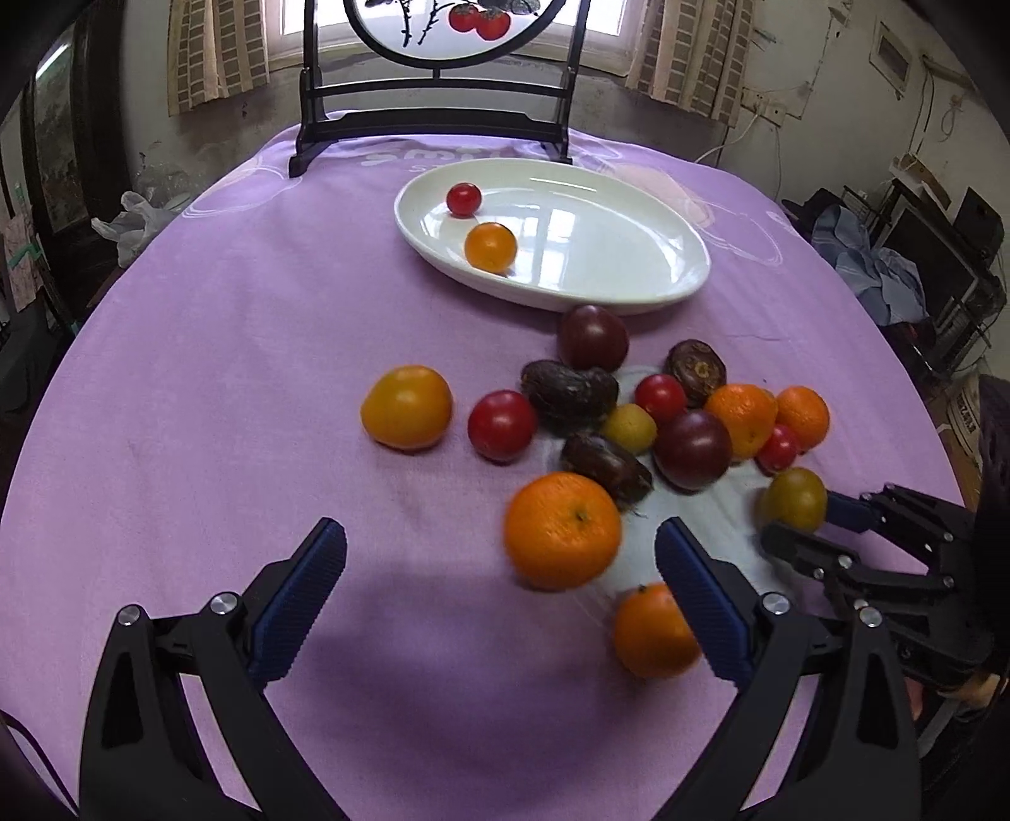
### Looking from the camera, should the label 'the red cherry tomato at [780, 451] is on the right of the big orange at [562, 523]' be rejected? Return JSON.
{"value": "no"}

### If the red cherry tomato at [780, 451] and the big orange at [562, 523] traded places in a tray, with the big orange at [562, 523] moving to where the red cherry tomato at [780, 451] is, which way in the image would the big orange at [562, 523] move, right or left? Return JSON.
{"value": "right"}

